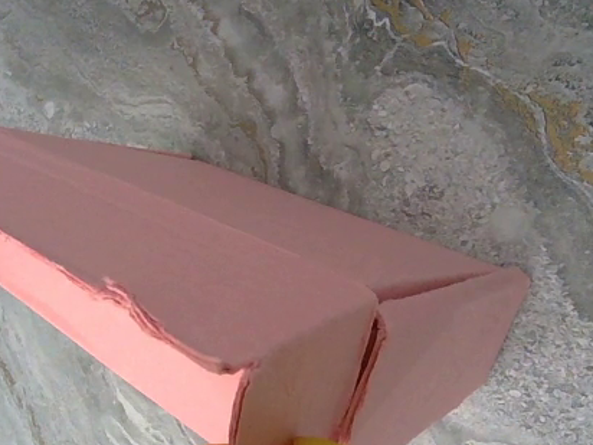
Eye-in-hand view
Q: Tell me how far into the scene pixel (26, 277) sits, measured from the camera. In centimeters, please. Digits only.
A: 15.1
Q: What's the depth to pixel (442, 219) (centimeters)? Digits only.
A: 19.7
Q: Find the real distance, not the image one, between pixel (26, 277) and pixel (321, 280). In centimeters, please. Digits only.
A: 9.2
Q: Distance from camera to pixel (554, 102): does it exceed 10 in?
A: No.
